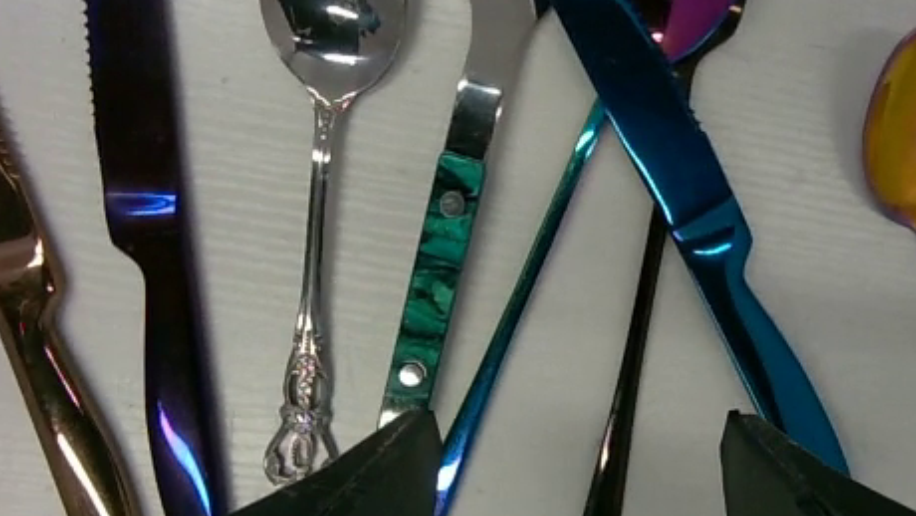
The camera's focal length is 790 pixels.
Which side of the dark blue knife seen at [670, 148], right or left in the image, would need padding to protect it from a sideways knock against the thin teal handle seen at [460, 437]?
Left
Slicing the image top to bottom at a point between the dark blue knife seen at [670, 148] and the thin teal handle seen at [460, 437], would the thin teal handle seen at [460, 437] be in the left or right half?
Left
